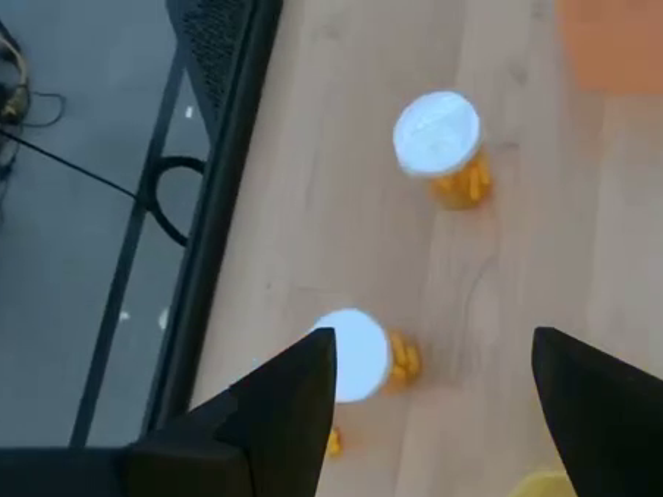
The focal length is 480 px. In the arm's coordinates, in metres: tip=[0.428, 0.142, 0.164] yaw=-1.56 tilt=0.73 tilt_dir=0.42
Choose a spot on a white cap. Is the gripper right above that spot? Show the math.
White cap: pixel (437, 131)
Where the gripper would land: (519, 391)
Gap right in the picture ≈ -0.021 m
Gap up in the picture ≈ 0.122 m
Picture right, in the arm's axes = (cos(yaw), sin(yaw)) = (cos(-1.56), sin(-1.56)) = (0.011, -1.000)
Picture up, in the arm's axes = (-sin(yaw), cos(yaw)) = (1.000, 0.011)
Move = gap right × picture right + gap up × picture up = -0.021 × (0.011, -1.000) + 0.122 × (1.000, 0.011) = (0.122, 0.022) m
New position = tip + move = (0.428, 0.142) + (0.122, 0.022) = (0.550, 0.164) m
Distance to move = √(0.122² + 0.022²) = 0.124 m
Lined up (within 0.02 m)? 0.124 ≥ 0.02, so no
